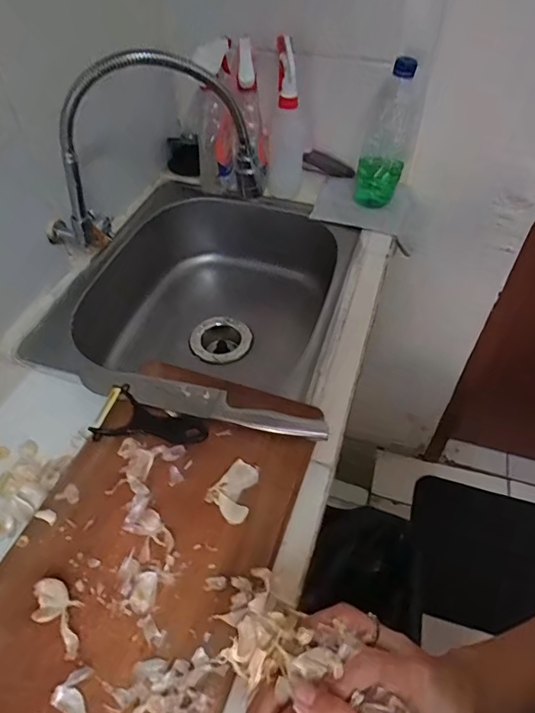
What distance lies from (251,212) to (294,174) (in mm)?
118

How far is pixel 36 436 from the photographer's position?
0.539 metres

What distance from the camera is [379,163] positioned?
0.783 meters

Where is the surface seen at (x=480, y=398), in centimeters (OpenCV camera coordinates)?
(68.4, 13.6, 154.6)

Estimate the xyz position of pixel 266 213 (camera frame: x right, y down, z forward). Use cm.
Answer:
(-0.2, -25.6, 86.1)

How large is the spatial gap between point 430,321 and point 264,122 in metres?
0.640

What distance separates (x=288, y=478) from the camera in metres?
0.474

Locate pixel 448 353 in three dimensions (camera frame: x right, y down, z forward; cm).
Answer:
(48.8, -0.7, 129.7)

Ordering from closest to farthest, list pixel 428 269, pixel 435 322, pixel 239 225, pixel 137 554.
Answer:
pixel 137 554, pixel 239 225, pixel 428 269, pixel 435 322

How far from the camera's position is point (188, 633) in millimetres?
389

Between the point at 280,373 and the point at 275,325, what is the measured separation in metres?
0.171

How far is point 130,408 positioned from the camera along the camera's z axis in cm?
52.3

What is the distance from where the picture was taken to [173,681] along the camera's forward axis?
1.191ft

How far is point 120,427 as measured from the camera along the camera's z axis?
1.679 feet

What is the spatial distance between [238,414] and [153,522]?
141 millimetres

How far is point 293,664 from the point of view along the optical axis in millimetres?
286

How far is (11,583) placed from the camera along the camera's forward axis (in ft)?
1.353

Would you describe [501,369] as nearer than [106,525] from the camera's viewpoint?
No

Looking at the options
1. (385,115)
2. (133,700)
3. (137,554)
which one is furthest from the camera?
(385,115)

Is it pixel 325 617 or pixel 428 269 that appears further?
pixel 428 269

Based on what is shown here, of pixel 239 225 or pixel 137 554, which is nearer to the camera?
pixel 137 554

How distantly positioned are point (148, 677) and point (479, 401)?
1425 mm

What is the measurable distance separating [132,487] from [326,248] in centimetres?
54.4
